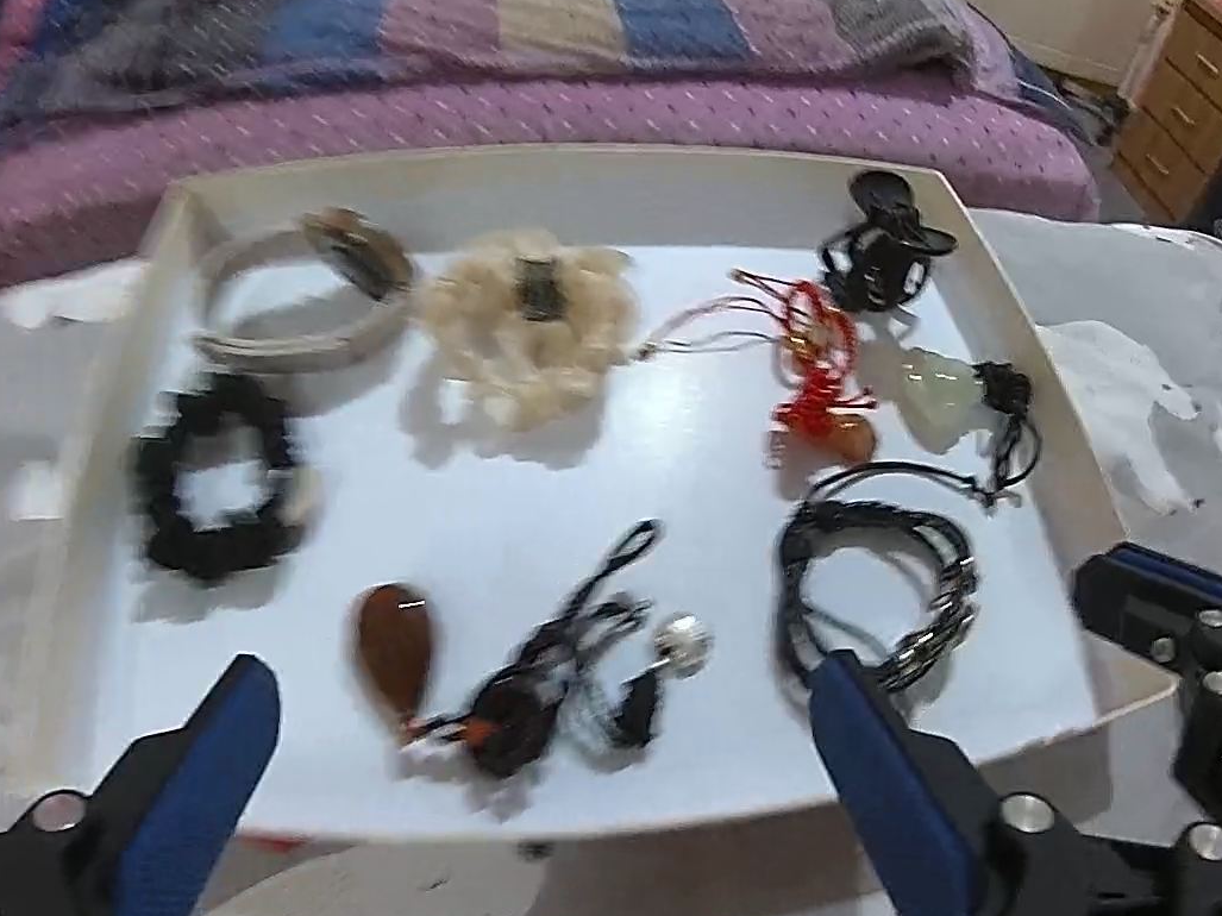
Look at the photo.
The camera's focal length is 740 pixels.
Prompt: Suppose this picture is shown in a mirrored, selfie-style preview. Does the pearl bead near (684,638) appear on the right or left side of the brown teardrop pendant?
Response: Left.

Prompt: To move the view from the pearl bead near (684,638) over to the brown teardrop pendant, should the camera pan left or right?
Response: Left.

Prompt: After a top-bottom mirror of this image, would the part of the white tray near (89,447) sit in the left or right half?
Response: Left.

